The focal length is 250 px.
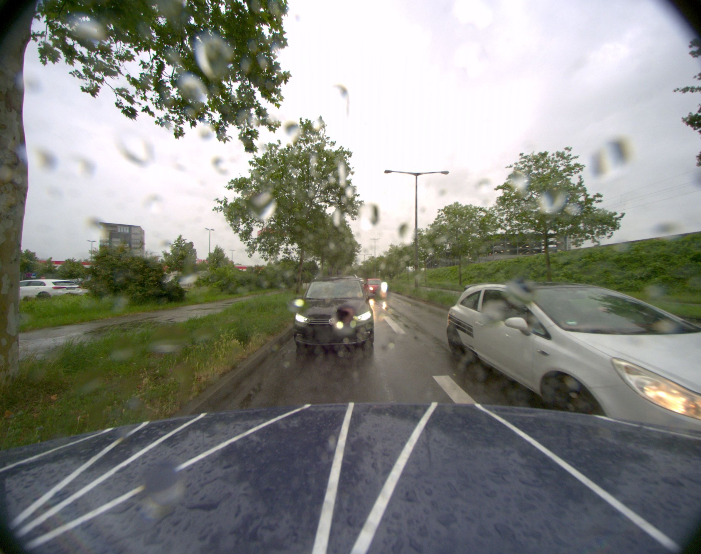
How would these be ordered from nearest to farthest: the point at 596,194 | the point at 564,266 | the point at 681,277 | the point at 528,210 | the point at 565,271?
1. the point at 596,194
2. the point at 528,210
3. the point at 681,277
4. the point at 565,271
5. the point at 564,266

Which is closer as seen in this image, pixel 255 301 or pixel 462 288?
pixel 255 301

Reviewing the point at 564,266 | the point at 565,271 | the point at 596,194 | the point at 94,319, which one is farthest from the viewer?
the point at 564,266

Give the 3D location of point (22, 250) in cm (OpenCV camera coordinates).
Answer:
(-4355, -391, 3259)

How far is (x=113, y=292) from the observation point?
495 inches

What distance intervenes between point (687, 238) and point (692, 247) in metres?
1.52

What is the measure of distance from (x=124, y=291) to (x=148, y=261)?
2016 millimetres

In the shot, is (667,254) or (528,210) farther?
(667,254)

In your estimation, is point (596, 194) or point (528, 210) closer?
point (596, 194)

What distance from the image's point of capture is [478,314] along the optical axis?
4067mm

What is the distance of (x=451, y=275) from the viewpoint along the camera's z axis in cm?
7048

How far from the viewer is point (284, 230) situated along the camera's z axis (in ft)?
51.2

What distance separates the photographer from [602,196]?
14.6 m

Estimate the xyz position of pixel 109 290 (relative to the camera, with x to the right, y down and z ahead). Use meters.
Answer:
(-12.11, 0.55, 12.30)

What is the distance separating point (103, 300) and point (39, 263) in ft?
119

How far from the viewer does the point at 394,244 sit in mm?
79405

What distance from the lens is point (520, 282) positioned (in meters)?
37.5

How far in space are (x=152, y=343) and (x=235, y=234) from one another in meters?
9.80

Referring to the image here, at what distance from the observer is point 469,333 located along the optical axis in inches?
158

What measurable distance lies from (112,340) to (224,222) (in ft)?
29.7

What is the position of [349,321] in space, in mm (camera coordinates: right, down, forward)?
(-40, 848, 5013)

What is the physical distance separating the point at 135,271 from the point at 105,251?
1.56 m

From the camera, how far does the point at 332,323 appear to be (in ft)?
16.4
